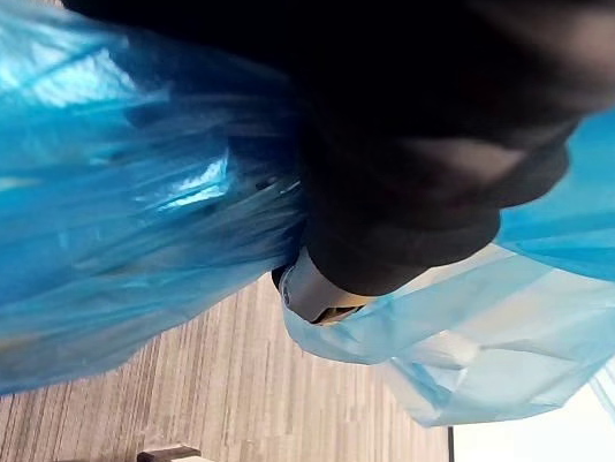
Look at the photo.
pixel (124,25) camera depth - 8.3 centimeters
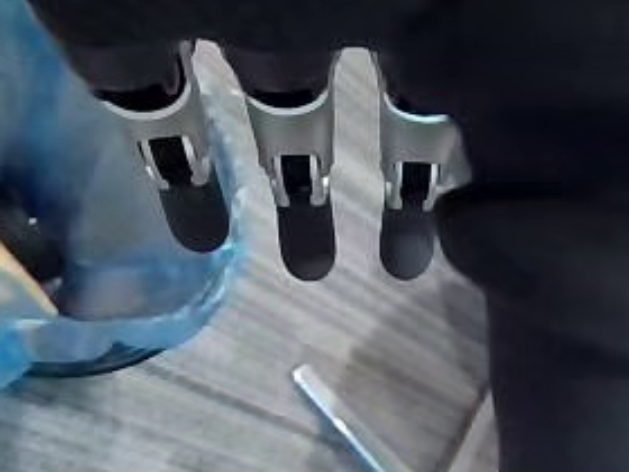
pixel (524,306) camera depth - 6.1 centimeters
